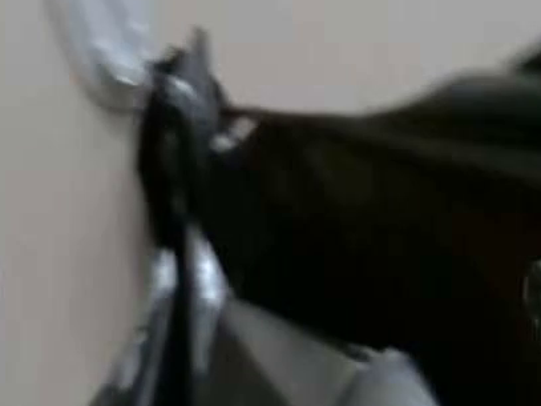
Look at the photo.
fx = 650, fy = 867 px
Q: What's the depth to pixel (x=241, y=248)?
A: Close to 277 mm.
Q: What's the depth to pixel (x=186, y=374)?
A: Close to 259 mm.
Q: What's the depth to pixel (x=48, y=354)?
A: Close to 255 mm.
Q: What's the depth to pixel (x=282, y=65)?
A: Close to 375 mm.
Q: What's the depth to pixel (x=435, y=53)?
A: Close to 483 mm.
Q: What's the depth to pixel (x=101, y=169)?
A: Close to 286 mm.
